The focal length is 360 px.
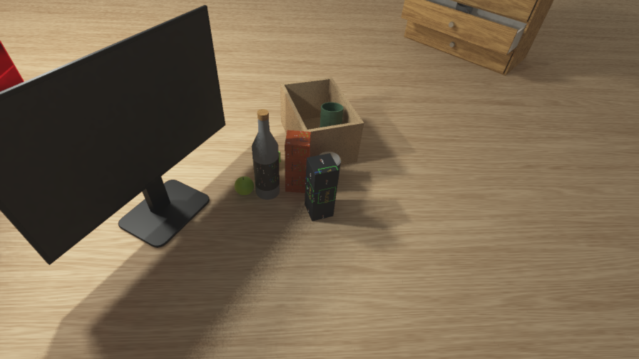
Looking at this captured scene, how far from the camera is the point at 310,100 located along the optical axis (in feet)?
4.502

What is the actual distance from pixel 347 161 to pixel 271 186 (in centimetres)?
30.9

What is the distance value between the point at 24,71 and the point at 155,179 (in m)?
1.143

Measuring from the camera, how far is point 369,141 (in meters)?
1.357

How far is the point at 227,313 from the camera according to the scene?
85.5 centimetres

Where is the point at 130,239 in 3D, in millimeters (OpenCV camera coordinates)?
(-521, 166, 985)

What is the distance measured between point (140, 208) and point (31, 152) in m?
0.421

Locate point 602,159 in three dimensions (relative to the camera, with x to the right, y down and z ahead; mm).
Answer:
(1081, -78, 1363)

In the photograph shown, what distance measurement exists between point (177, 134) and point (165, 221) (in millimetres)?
252

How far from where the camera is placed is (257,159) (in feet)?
3.299

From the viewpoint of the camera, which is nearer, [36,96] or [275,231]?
[36,96]

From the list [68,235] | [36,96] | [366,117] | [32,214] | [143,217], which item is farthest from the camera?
[366,117]

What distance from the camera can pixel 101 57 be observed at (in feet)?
2.308

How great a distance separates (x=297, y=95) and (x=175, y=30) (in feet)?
1.853

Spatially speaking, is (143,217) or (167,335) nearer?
(167,335)

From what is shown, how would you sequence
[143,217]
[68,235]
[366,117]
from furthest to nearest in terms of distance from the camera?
1. [366,117]
2. [143,217]
3. [68,235]

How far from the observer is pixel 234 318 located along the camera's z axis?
846 mm

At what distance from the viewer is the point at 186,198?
1.089 metres

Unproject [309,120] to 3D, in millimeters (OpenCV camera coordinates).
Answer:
(-41, -238, 1427)

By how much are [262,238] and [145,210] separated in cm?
36.1

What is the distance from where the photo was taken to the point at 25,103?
2.012ft

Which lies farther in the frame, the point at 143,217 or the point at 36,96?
the point at 143,217

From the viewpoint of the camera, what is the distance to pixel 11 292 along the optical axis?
0.860 m
